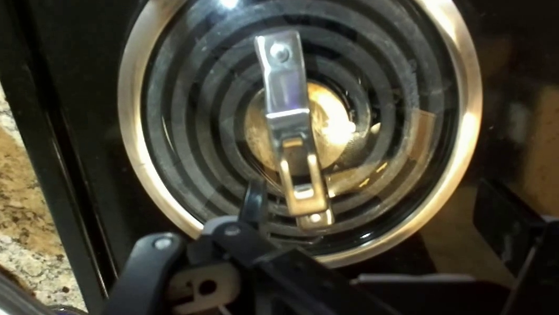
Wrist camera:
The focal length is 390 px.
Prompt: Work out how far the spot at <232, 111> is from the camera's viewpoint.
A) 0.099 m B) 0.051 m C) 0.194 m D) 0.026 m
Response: C) 0.194 m

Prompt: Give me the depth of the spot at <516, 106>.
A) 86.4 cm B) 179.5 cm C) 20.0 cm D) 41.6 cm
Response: C) 20.0 cm

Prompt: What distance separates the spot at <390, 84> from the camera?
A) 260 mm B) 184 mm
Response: B) 184 mm

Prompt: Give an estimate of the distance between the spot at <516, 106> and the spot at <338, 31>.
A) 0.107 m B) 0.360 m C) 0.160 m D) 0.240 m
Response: A) 0.107 m

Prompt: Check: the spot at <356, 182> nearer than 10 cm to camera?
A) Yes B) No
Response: B) No

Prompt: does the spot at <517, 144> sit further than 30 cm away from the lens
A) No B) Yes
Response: A) No

